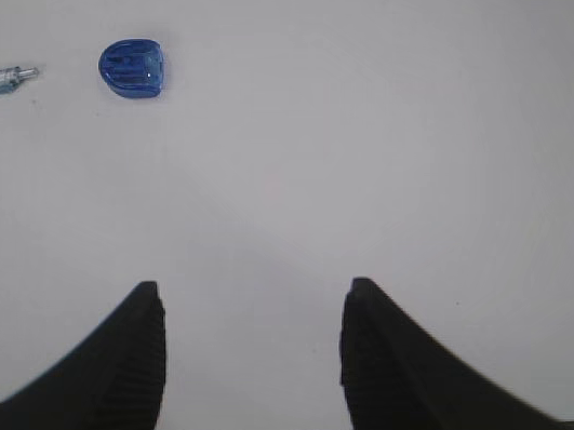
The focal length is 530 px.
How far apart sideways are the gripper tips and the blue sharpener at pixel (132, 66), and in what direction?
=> left 7.3 cm
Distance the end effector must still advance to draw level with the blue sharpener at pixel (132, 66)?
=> 25.1 cm
